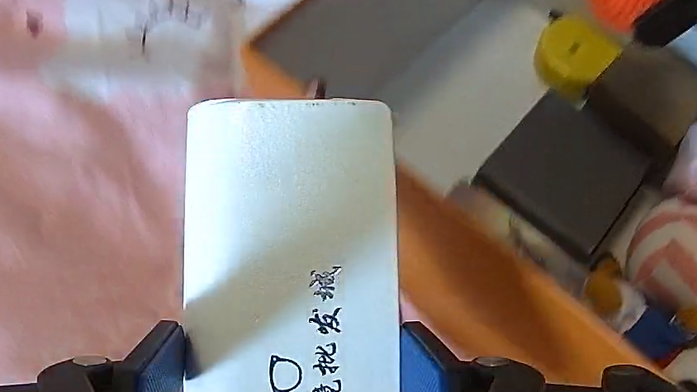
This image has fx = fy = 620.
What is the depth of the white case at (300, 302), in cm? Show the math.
Actual span: about 4.7 cm
Edges: (183, 304), (398, 302)
Span in the image = sqrt((398 - 183)^2 + (304 - 302)^2) = 215 px
Depth = focal length * actual span / span in the image = 620 * 4.7 / 215 = 13.6 cm
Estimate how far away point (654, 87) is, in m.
0.288
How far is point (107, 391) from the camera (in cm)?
9.9
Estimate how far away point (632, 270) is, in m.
0.250
